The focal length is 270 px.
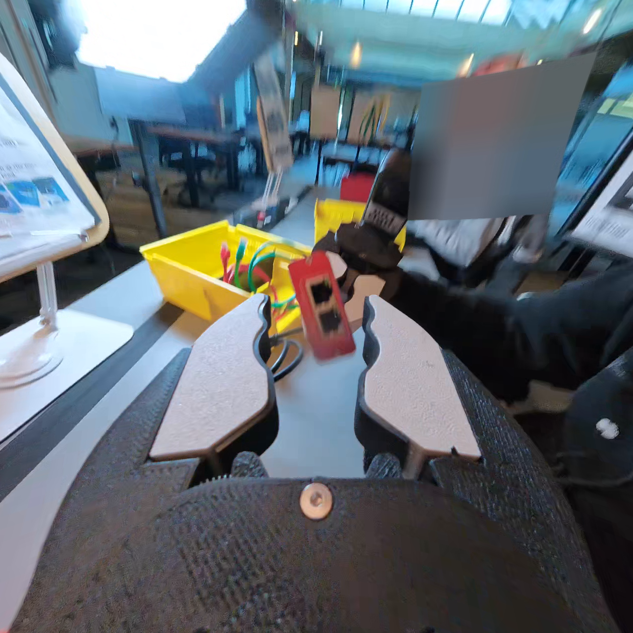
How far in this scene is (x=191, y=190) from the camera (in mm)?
3123

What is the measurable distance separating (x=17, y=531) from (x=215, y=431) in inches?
13.15

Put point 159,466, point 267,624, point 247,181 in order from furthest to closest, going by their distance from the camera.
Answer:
point 247,181 > point 159,466 > point 267,624

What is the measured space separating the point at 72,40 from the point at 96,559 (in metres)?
0.684

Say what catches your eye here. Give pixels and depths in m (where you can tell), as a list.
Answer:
- yellow bin (184, 270): 0.439 m
- black cord (285, 353)
- red switch (322, 304): 0.142 m

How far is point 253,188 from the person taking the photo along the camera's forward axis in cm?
427.5

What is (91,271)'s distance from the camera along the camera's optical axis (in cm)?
191.5

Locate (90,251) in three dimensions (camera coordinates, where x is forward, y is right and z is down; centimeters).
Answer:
(211.9, -177.3, -50.7)

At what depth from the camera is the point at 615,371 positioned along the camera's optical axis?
310 mm

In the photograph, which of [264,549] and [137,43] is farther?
[137,43]

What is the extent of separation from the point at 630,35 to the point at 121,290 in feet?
24.703

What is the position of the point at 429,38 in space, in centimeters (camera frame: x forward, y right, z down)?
(455.9, 190.2, -470.1)

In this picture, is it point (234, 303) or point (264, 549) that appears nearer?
point (264, 549)

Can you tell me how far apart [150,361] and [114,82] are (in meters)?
0.551

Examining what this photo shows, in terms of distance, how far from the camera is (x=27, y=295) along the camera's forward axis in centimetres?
160.9

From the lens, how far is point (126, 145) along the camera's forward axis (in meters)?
1.782

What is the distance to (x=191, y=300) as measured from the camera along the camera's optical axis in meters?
0.485

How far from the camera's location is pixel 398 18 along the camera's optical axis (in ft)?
14.952
